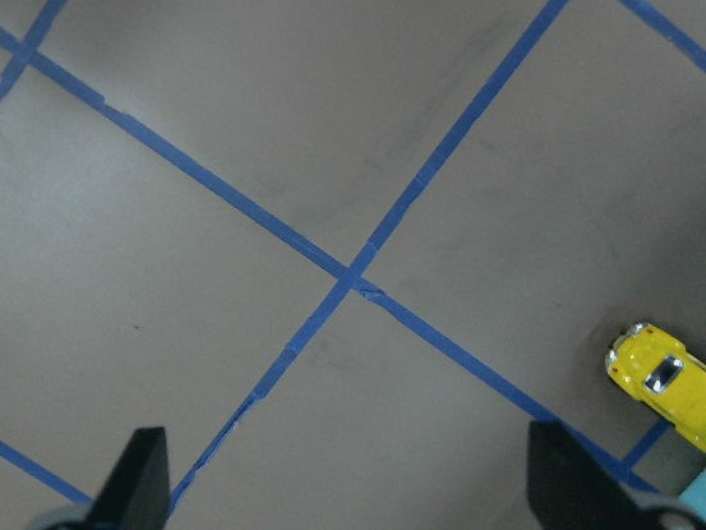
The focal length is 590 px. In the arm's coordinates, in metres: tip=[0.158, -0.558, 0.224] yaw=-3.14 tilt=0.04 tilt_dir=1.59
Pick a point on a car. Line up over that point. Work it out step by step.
Car: at (650, 364)
Where the gripper would land: (319, 266)
Offset right in the picture ≈ 0.209 m
Offset up in the picture ≈ -0.062 m
Picture right, in the arm's axes = (cos(yaw), sin(yaw)) = (cos(-3.14), sin(-3.14)) = (-1.000, -0.002)
Picture up, in the arm's axes = (-sin(yaw), cos(yaw)) = (0.002, -1.000)
Move = offset right × picture right + offset up × picture up = 0.209 × (-1.000, -0.002) + (-0.062) × (0.002, -1.000) = (-0.209, 0.062) m
Target = tip + move = (0.158, -0.558) + (-0.209, 0.062) = (-0.051, -0.496) m
Distance to move = √((-0.209)² + 0.062²) = 0.218 m
Lined up before the move (within 0.02 m)? 0.218 ≥ 0.02, so no
